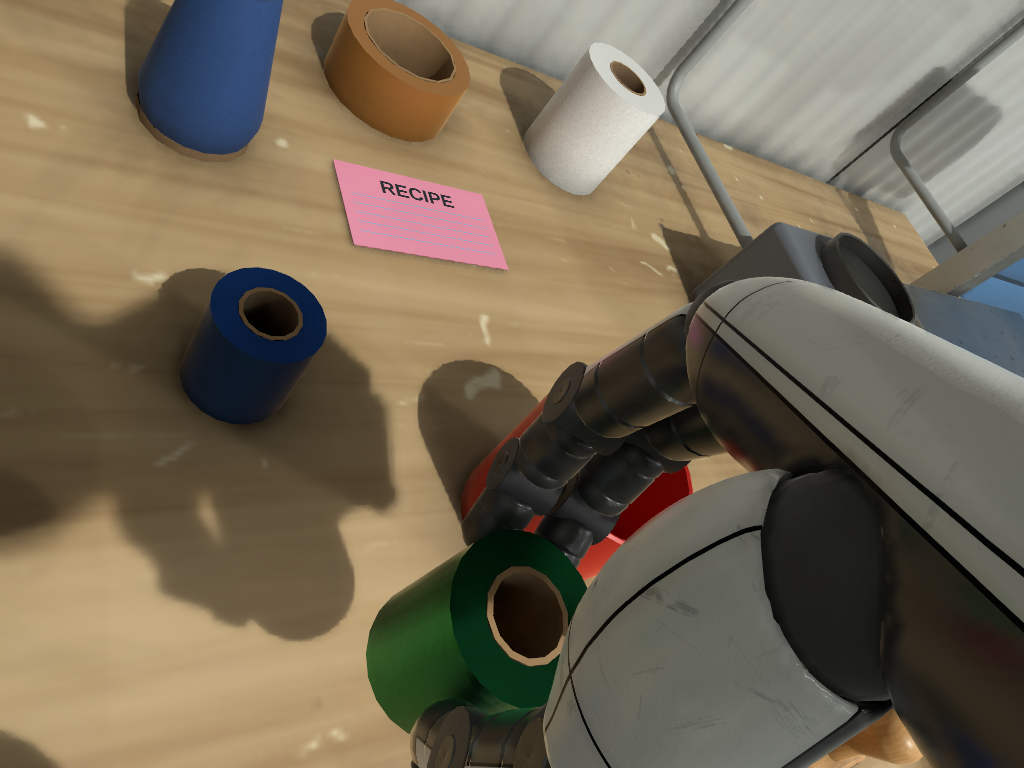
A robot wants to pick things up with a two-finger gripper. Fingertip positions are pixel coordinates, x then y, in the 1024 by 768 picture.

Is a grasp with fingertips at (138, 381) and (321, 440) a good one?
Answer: No

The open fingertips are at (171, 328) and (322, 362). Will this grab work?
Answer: Yes

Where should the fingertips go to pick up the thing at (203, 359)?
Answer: [[176, 311], [321, 383]]

